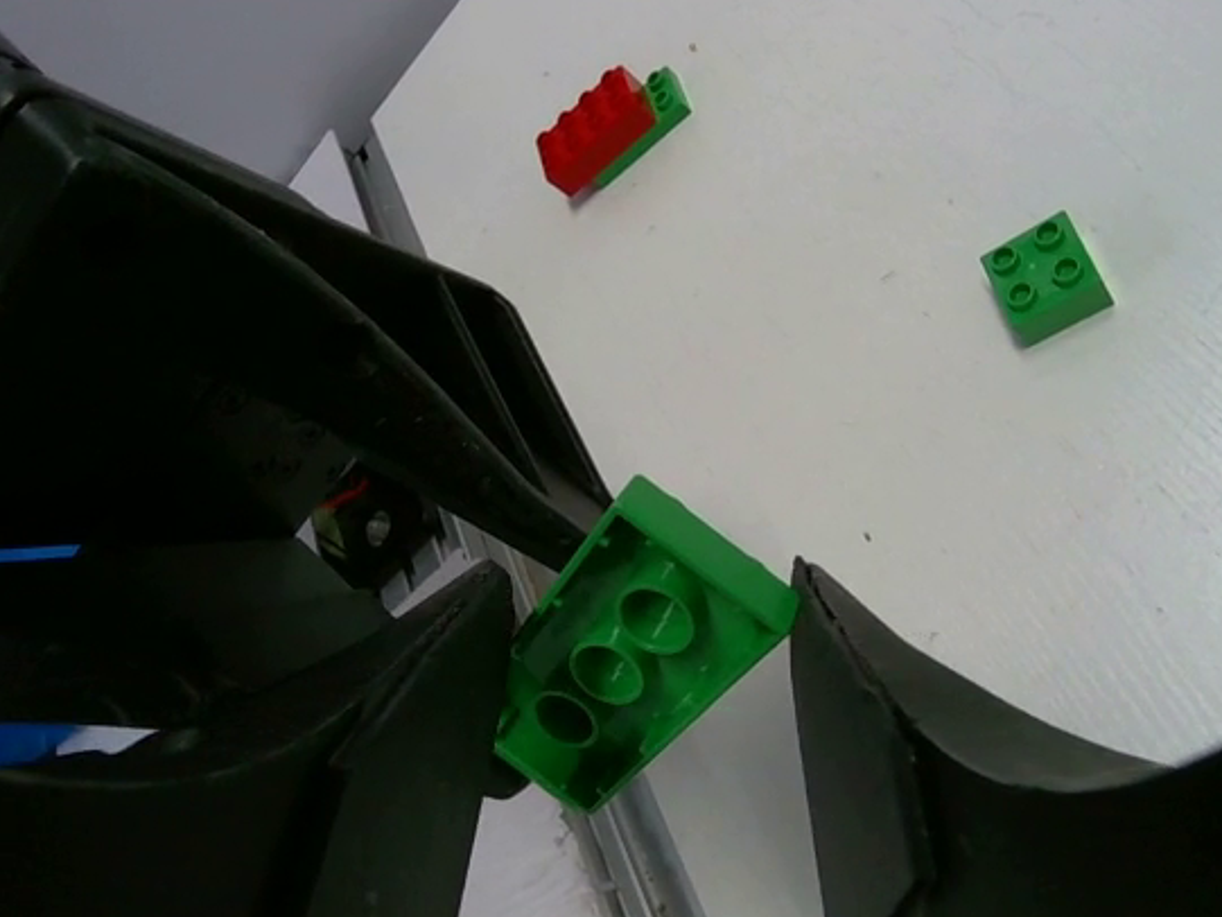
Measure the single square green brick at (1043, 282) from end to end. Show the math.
Actual size: about 3.6 cm
Endpoints: (1018, 235), (1068, 327)
Size in pixels = sqrt((1068 - 1018)^2 + (327 - 235)^2) = 105 px
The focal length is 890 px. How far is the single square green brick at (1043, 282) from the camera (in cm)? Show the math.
Distance = focal length * actual size / size in pixels = 890 * 3.6 / 105 = 30.5 cm
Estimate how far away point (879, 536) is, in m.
0.332
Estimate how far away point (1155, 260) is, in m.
0.295
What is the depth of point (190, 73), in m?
0.640
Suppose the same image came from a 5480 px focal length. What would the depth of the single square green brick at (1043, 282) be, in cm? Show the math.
Distance = focal length * actual size / size in pixels = 5480 * 3.6 / 105 = 187.9 cm
